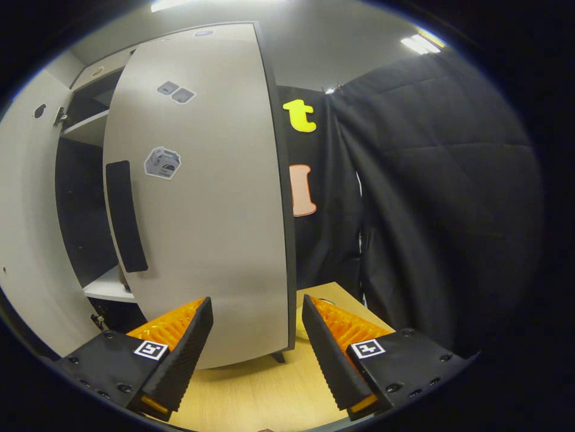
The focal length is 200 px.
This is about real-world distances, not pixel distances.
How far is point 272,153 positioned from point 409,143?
2.496 ft

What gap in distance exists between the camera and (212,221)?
0.24 metres

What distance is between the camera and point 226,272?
0.25 m

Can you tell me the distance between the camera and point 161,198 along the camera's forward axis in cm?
20.2

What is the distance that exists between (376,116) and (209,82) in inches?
36.48

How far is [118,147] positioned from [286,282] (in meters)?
0.34

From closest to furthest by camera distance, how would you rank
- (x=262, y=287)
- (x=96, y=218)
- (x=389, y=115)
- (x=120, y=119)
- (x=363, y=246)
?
(x=120, y=119) → (x=262, y=287) → (x=96, y=218) → (x=389, y=115) → (x=363, y=246)

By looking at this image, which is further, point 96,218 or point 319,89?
point 319,89

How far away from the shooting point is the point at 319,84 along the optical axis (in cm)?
112.7

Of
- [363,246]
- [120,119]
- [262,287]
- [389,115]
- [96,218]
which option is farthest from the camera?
[363,246]

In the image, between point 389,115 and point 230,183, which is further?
point 389,115

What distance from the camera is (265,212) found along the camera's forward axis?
270 mm

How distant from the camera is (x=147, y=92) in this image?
0.540ft

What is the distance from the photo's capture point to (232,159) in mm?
240

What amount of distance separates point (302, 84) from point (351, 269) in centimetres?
144.5

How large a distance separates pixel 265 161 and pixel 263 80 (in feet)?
0.56

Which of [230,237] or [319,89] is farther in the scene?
[319,89]

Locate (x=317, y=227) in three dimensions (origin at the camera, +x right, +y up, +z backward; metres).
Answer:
(0.181, -0.075, -1.141)

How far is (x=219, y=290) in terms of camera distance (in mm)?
249

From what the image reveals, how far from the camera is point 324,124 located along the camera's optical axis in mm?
1140

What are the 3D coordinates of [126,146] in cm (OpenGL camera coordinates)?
(-20.4, 10.7, -16.7)

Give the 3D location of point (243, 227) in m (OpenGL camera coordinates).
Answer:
(-0.061, -0.018, -0.258)

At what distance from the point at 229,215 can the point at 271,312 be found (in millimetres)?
205
